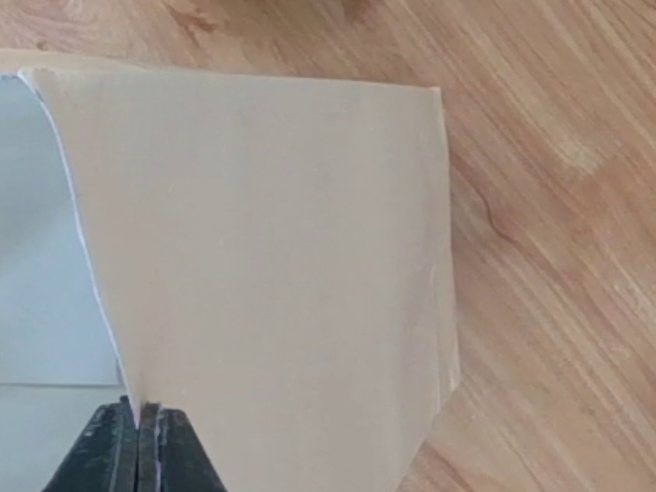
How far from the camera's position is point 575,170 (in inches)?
18.39

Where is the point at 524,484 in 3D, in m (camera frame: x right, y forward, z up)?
(0.085, 0.466, -0.107)

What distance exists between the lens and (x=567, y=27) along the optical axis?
0.467 metres

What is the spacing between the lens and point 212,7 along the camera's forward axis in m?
0.454

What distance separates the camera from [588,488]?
0.468 metres

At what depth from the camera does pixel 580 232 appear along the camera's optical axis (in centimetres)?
46.7

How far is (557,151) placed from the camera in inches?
18.37

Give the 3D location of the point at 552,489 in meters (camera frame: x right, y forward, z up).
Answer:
(0.097, 0.467, -0.109)

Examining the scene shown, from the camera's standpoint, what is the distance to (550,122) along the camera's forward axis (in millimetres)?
466

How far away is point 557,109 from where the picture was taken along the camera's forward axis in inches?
18.36

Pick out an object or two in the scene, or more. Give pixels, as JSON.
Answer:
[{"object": "paper bag", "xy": [253, 270]}]
